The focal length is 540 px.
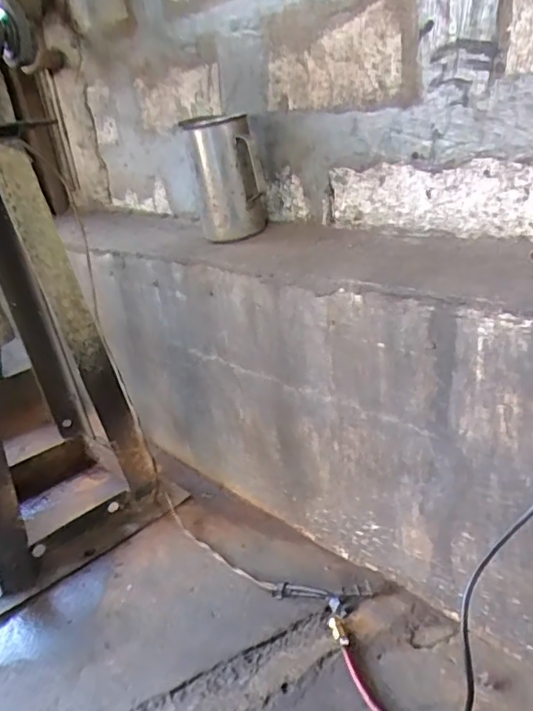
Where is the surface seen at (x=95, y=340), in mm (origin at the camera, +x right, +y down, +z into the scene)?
(-327, -29, 1034)

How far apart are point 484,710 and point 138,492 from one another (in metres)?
0.740

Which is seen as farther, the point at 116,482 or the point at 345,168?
the point at 116,482

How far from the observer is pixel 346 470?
874mm

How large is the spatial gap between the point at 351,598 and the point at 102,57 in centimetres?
128.8

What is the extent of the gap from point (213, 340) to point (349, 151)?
0.417 metres

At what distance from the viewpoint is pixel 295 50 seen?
2.996 ft

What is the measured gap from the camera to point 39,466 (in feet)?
4.623

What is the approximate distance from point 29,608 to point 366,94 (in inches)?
40.77

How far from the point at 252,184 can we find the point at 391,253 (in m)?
0.314

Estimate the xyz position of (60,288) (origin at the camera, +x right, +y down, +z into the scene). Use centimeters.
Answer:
(-38.1, -12.3, 100.2)

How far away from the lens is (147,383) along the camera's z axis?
132.5 cm

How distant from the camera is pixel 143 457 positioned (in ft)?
3.821

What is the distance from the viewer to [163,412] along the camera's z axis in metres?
1.307

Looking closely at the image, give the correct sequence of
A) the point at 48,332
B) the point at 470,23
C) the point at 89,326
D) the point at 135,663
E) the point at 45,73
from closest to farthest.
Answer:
the point at 470,23 → the point at 135,663 → the point at 89,326 → the point at 48,332 → the point at 45,73

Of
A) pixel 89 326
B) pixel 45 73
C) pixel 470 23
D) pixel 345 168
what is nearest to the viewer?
pixel 470 23

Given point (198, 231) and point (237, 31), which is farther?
point (198, 231)

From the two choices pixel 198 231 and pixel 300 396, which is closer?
pixel 300 396

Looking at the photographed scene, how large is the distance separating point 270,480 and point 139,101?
36.45 inches

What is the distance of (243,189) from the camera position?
0.982m

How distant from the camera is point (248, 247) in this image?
37.96 inches

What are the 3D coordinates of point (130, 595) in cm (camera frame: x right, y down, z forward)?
(-24.3, 43.1, 97.2)

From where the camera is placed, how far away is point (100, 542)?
1086 millimetres
